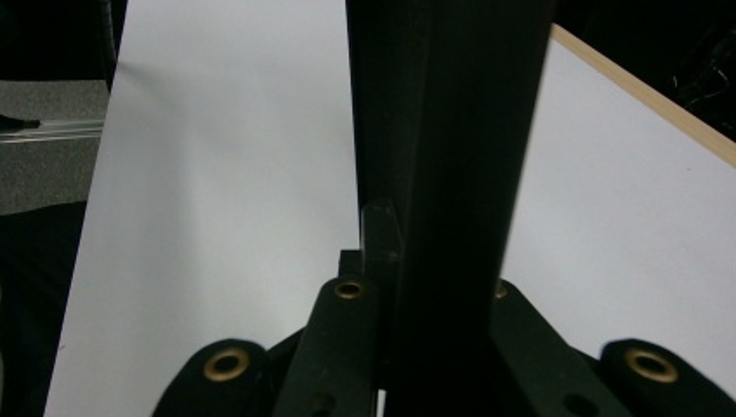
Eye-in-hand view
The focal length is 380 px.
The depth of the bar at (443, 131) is 5 cm.
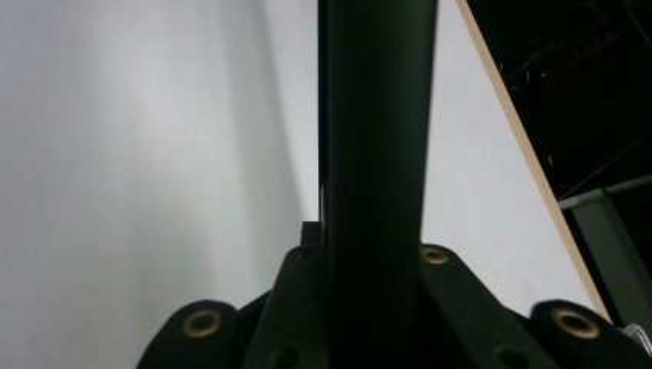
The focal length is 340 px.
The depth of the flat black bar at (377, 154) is 4 cm.
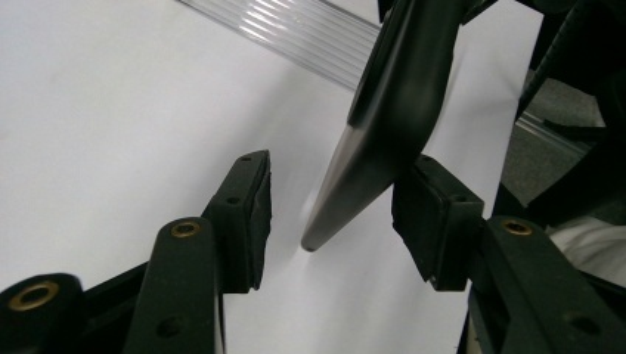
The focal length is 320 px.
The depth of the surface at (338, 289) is 23 cm.
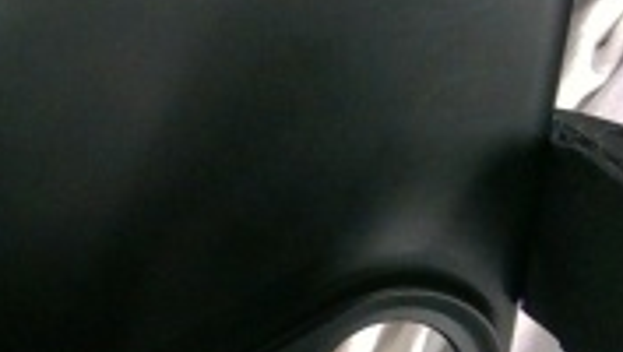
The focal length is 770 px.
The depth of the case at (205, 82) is 8 cm.
